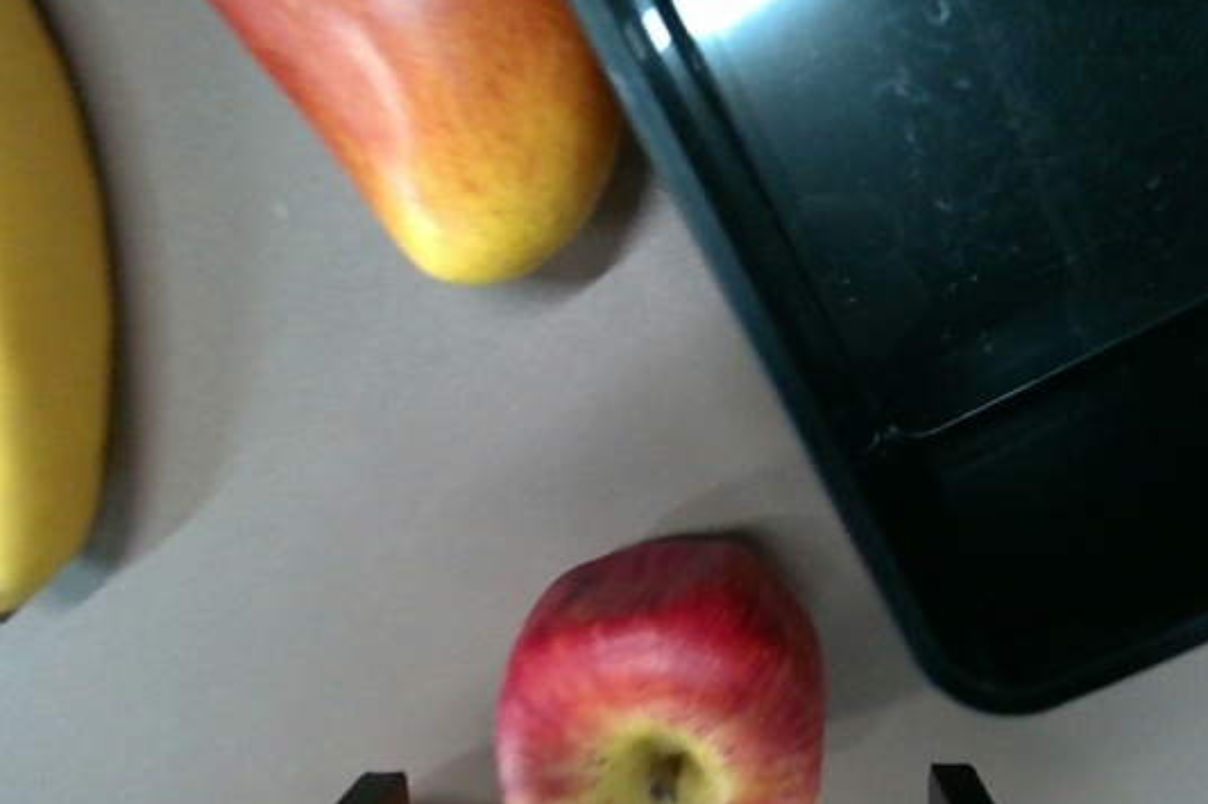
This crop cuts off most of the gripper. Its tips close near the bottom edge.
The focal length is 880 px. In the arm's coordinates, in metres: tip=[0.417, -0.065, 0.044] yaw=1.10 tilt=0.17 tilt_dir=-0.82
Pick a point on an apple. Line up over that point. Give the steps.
Apple: pixel (658, 750)
Where the gripper would land: (674, 787)
Offset right in the picture ≈ -0.002 m
Offset up in the picture ≈ 0.009 m
Picture right, in the arm's axes = (cos(yaw), sin(yaw)) = (cos(1.10), sin(1.10)) = (0.454, 0.891)
Picture up, in the arm's axes = (-sin(yaw), cos(yaw)) = (-0.891, 0.454)
Move = offset right × picture right + offset up × picture up = -0.002 × (0.454, 0.891) + 0.009 × (-0.891, 0.454) = (-0.009, 0.002) m
Target = tip + move = (0.417, -0.065) + (-0.009, 0.002) = (0.408, -0.063) m
Distance to move = √((-0.009)² + 0.002²) = 0.009 m
Already lined up (within 0.02 m)? 0.009 < 0.02, so yes
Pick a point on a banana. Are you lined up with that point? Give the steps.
Banana: pixel (46, 286)
Where the gripper would land: (674, 787)
Offset right in the picture ≈ -0.133 m
Offset up in the picture ≈ 0.093 m
Picture right, in the arm's axes = (cos(yaw), sin(yaw)) = (cos(1.10), sin(1.10)) = (0.454, 0.891)
Picture up, in the arm's axes = (-sin(yaw), cos(yaw)) = (-0.891, 0.454)
Move = offset right × picture right + offset up × picture up = -0.133 × (0.454, 0.891) + 0.093 × (-0.891, 0.454) = (-0.143, -0.076) m
Target = tip + move = (0.417, -0.065) + (-0.143, -0.076) = (0.274, -0.141) m
Distance to move = √((-0.143)² + (-0.076)²) = 0.162 m
Lined up (within 0.02 m)? 0.162 ≥ 0.02, so no
